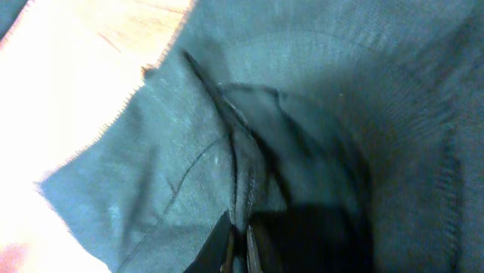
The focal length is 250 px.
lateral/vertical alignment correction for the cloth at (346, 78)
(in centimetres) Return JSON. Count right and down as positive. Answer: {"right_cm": 5.9, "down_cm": -4.3}
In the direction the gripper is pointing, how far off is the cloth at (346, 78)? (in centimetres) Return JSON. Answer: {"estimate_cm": 6.5}
